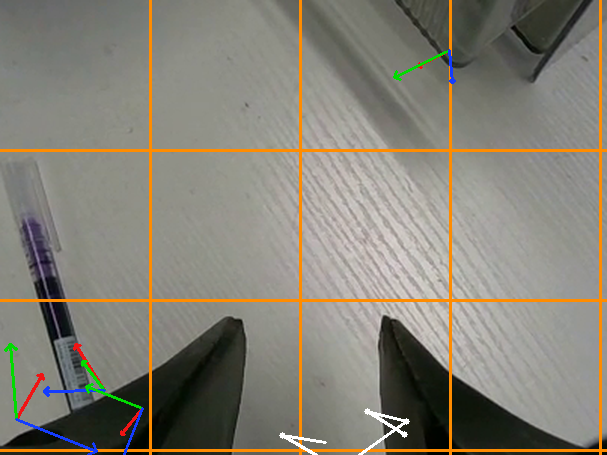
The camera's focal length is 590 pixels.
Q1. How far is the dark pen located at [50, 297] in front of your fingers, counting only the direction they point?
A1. Approximately 6.5 cm.

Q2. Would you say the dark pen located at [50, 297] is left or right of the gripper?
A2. Left for the dark pen located at [50, 297].

